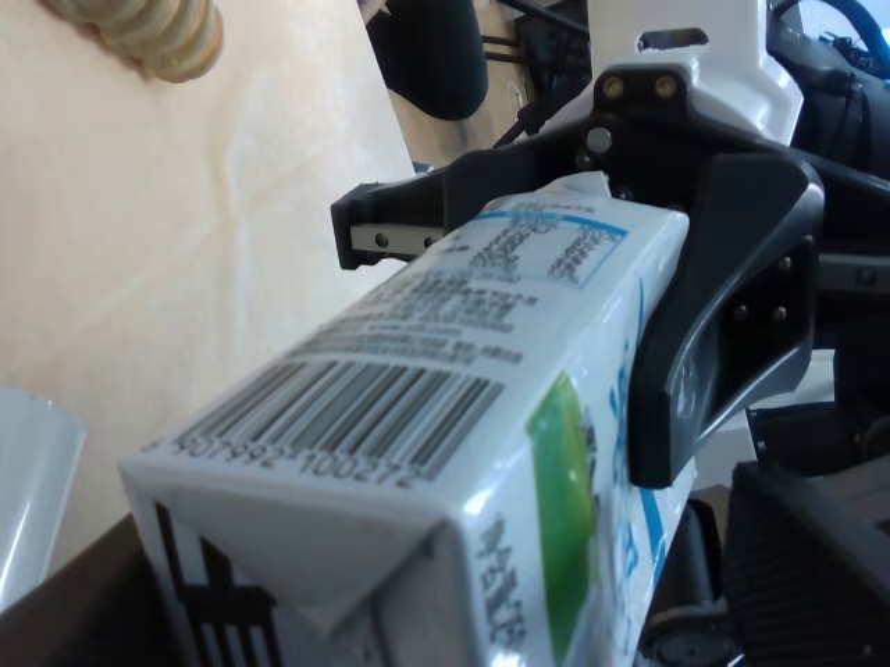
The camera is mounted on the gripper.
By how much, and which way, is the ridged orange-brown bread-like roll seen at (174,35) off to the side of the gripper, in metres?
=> 0.126 m to the left
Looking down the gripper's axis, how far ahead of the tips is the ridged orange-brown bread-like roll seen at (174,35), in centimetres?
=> 31.8 cm
